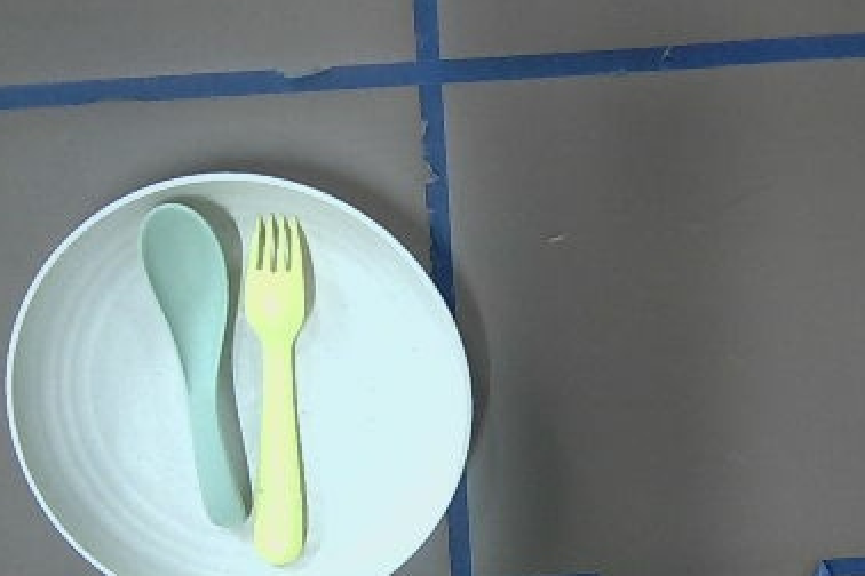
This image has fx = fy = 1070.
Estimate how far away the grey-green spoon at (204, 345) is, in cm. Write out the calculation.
Actual size ~ 14.1 cm
Opposite edges: (170, 205), (246, 511)
Size in pixels = sqrt((246 - 170)**2 + (511 - 205)**2) = 315 px
Depth = focal length * actual size / size in pixels = 1070 * 14.1 / 315 = 47.9 cm
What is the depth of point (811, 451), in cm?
49.0
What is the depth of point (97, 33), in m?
0.446
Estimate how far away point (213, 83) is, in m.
0.452
